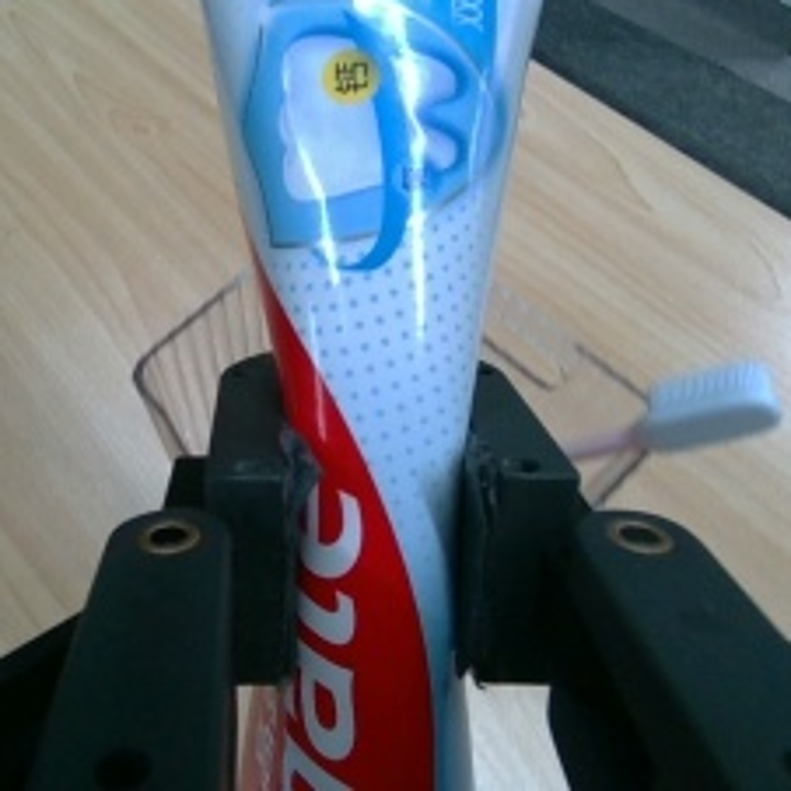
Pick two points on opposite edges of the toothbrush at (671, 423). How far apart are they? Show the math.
Physical size ~ 1.6 cm
Edge pixels: (662, 382), (678, 450)
Size in pixels = sqrt((678 - 662)**2 + (450 - 382)**2) = 70 px
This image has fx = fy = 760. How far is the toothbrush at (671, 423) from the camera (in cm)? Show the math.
Depth = focal length * physical size / size in pixels = 760 * 1.6 / 70 = 17.4 cm
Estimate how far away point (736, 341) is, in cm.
33.6
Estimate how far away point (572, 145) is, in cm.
39.9
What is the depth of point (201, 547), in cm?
6.8
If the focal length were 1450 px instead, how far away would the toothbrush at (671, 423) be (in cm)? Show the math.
Depth = focal length * physical size / size in pixels = 1450 * 1.6 / 70 = 33.1 cm
